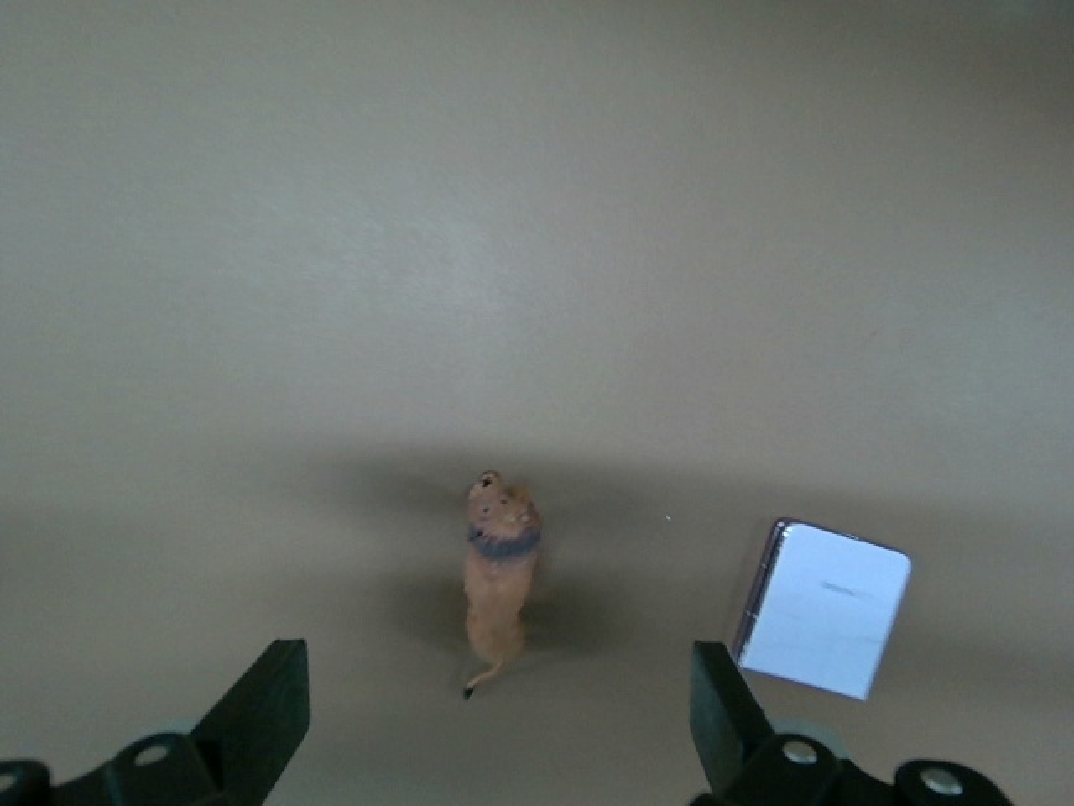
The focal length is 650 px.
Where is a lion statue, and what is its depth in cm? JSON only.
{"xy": [499, 580], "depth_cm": 29.1}
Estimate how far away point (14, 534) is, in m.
0.32
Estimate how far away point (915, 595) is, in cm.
37.4
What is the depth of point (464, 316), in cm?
33.2
